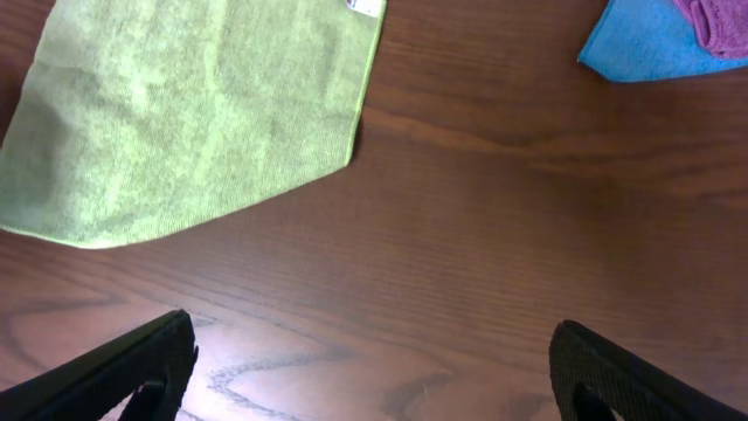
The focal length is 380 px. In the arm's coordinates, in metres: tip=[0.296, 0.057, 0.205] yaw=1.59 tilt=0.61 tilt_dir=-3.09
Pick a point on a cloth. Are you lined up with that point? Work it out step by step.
Cloth: at (188, 111)
Spot straight below the gripper: (377, 298)
Offset right in the picture ≈ -0.166 m
Offset up in the picture ≈ 0.157 m
Picture right, in the arm's axes = (cos(yaw), sin(yaw)) = (cos(1.59), sin(1.59)) = (-0.019, 1.000)
Picture up, in the arm's axes = (-sin(yaw), cos(yaw)) = (-1.000, -0.019)
Move = offset right × picture right + offset up × picture up = -0.166 × (-0.019, 1.000) + 0.157 × (-1.000, -0.019) = (-0.154, -0.169) m
Target = tip + move = (0.296, 0.057) + (-0.154, -0.169) = (0.142, -0.112) m
Distance to move = √((-0.154)² + (-0.169)²) = 0.229 m
Lined up (within 0.02 m)? 0.229 ≥ 0.02, so no
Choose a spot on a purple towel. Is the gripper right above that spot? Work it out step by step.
Purple towel: at (726, 30)
Spot straight below the gripper: (377, 298)
Offset right in the picture ≈ 0.272 m
Offset up in the picture ≈ 0.210 m
Picture right, in the arm's axes = (cos(yaw), sin(yaw)) = (cos(1.59), sin(1.59)) = (-0.019, 1.000)
Picture up, in the arm's axes = (-sin(yaw), cos(yaw)) = (-1.000, -0.019)
Move = offset right × picture right + offset up × picture up = 0.272 × (-0.019, 1.000) + 0.210 × (-1.000, -0.019) = (-0.215, 0.268) m
Target = tip + move = (0.296, 0.057) + (-0.215, 0.268) = (0.081, 0.325) m
Distance to move = √((-0.215)² + 0.268²) = 0.344 m
Lined up (within 0.02 m)? 0.344 ≥ 0.02, so no
